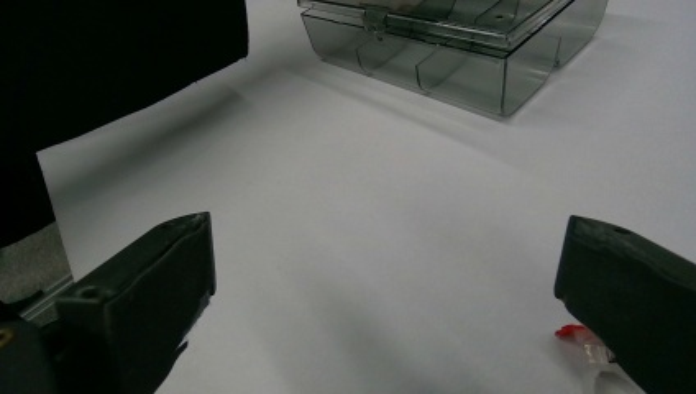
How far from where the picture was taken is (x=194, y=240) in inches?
2.95

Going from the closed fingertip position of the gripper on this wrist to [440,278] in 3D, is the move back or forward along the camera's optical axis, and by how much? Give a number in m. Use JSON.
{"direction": "forward", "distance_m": 0.046}

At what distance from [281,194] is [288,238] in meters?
0.035

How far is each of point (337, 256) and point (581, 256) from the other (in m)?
0.120

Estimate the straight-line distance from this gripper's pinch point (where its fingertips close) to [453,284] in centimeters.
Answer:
6.5

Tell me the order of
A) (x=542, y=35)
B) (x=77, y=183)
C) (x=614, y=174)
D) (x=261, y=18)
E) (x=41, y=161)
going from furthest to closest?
(x=261, y=18) → (x=41, y=161) → (x=77, y=183) → (x=542, y=35) → (x=614, y=174)

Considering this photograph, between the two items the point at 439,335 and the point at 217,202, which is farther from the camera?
the point at 217,202

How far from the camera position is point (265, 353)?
157mm

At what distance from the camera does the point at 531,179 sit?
7.08 inches

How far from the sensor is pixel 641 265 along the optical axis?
2.51 inches

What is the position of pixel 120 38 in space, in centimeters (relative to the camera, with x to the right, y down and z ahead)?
(-15.7, -11.0, 24.6)

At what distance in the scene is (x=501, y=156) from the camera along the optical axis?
19.5 centimetres

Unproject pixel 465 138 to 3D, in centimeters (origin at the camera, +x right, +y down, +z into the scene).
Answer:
(7.0, -3.4, 21.1)

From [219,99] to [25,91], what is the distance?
13.5 centimetres

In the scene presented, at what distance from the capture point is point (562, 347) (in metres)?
0.128

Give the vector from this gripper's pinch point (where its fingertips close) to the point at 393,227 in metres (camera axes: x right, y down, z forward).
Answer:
(0.015, 0.009, 0.070)

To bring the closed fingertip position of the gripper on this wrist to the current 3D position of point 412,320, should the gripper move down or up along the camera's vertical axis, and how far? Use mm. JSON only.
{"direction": "down", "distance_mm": 45}

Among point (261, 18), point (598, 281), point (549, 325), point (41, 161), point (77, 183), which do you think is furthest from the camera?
point (261, 18)

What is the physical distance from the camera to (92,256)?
0.230m

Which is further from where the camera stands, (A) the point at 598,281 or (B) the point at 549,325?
(B) the point at 549,325

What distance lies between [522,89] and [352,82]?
0.129 meters

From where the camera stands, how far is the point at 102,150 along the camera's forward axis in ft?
1.066

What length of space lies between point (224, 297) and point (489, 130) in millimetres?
175

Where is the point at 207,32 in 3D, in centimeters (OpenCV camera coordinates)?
(-11.0, -13.0, 27.9)

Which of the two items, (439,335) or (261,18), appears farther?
(261,18)

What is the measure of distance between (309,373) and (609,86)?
0.749 feet

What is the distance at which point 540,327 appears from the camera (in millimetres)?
134
